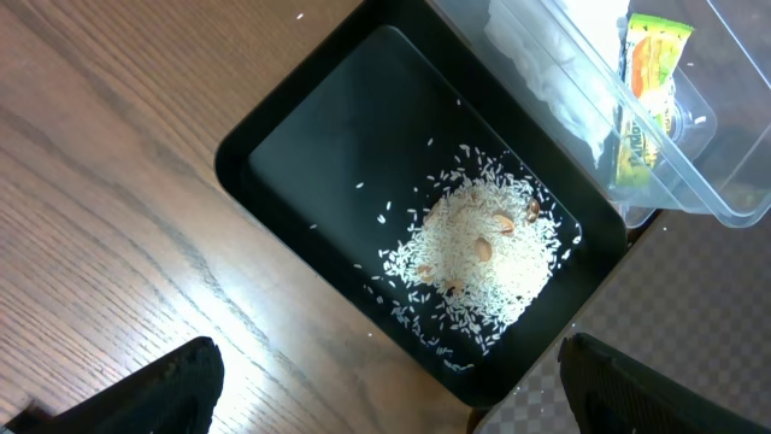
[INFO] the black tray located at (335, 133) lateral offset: Left: 4.0 centimetres
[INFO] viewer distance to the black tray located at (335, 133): 30.0 centimetres
